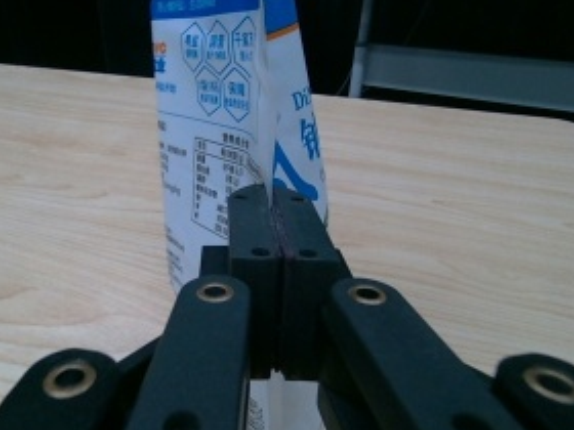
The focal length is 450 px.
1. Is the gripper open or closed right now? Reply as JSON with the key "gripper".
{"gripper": "closed"}
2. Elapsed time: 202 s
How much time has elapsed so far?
The elapsed time is 202 s.
3. Depth estimate for point (300, 185), please. I need it in cm. Spell it out.
Thirteen centimetres
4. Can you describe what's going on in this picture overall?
A black two-jawed gripper is in front of a light wood-grain surface, with its jaws around the edge of a white and blue printed package. The package carries Chinese text, a group of hexagon outlines and a printed table. The background beyond the surface is mostly dark, with a grey bar on the right.
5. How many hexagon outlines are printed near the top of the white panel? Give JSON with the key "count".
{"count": 5}
6. Find the distance between point (124, 15) and the camera. I need it in cm. Spell it out.
One hundred thirty-six centimetres
